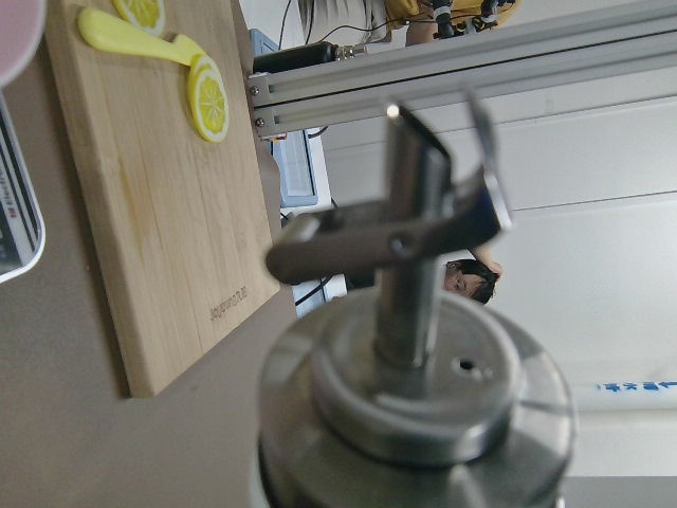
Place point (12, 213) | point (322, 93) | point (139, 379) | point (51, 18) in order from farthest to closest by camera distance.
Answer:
point (322, 93) > point (139, 379) > point (51, 18) > point (12, 213)

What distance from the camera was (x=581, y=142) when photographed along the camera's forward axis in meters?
2.279

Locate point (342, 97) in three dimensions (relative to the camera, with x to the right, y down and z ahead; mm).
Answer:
(3, -163, 515)

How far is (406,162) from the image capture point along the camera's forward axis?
130mm

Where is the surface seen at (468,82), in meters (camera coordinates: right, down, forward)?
(0.128, -0.171, 0.490)

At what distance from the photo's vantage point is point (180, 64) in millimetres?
371

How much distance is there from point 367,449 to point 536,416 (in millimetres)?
58

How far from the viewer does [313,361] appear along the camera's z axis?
170 mm

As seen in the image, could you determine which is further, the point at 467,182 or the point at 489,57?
the point at 489,57

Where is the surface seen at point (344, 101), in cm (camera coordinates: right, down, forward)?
(0.5, -16.0, 51.6)

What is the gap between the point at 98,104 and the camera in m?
0.281

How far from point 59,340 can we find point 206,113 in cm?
20.8

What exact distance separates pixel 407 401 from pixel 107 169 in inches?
8.82

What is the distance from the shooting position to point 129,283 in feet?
0.960

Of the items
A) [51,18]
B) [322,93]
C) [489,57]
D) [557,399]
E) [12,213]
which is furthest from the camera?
[322,93]

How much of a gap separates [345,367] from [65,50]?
0.774 ft

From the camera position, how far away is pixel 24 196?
22.1 centimetres

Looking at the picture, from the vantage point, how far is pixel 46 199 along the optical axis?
0.847 ft

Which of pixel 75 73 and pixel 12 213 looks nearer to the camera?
pixel 12 213

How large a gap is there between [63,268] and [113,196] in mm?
50

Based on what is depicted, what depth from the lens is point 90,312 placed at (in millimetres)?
280

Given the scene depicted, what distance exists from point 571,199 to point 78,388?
2.435 m

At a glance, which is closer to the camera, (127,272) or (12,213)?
(12,213)
